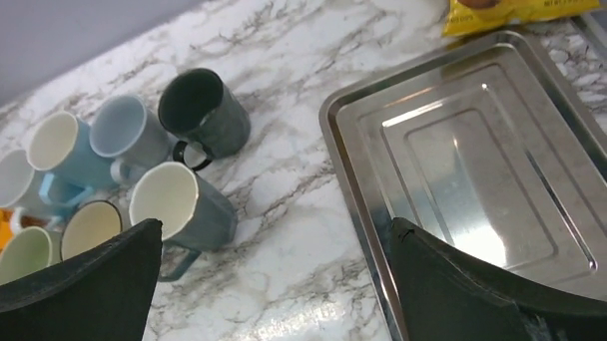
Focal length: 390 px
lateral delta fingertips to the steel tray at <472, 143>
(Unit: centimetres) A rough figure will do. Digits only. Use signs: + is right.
+21
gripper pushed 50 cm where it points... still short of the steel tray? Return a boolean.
False
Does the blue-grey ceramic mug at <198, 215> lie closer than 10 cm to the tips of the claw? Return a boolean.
False
